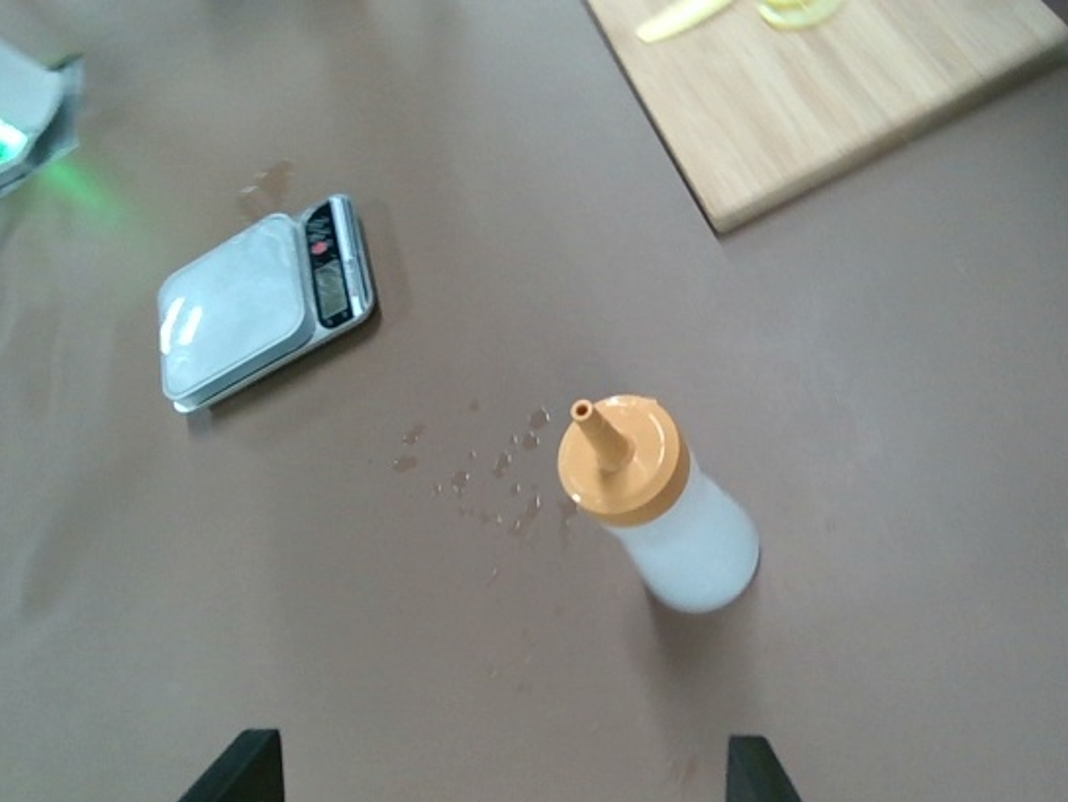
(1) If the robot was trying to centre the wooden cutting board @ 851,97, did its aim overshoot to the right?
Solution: no
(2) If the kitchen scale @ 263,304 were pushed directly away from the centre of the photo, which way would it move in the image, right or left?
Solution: left
